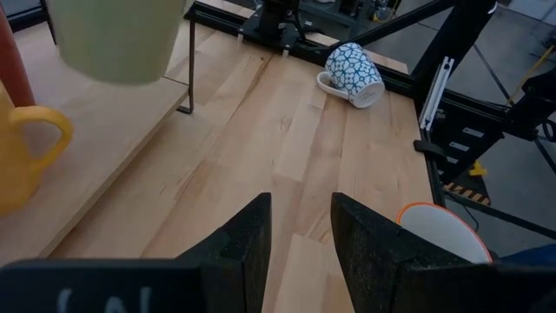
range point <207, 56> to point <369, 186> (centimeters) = 38.9
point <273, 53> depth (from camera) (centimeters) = 62.5
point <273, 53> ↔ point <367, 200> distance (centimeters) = 39.7
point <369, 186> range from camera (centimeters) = 41.5
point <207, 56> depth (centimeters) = 54.9
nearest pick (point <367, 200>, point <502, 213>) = point <367, 200>
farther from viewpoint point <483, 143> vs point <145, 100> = point <483, 143>
